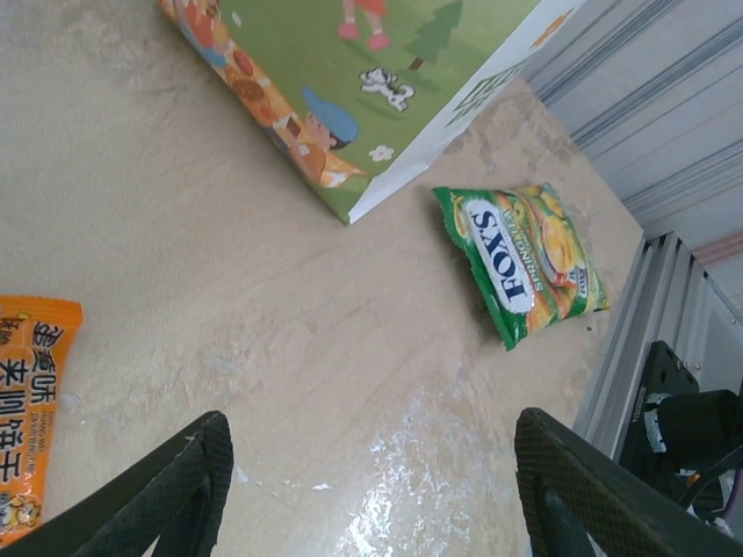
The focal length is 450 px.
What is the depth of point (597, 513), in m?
0.064
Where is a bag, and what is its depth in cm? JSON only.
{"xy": [362, 87], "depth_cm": 21.8}
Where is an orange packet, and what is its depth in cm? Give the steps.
Location: (40, 327)
Opposite edges: (41, 298), (41, 512)
Size in the image = 512 - 298 = 214 px
Real size ~ 8.5 cm
Depth = focal length * real size / size in the image = 450 * 8.5 / 214 = 17.9 cm
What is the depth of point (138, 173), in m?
0.253
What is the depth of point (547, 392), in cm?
36.1
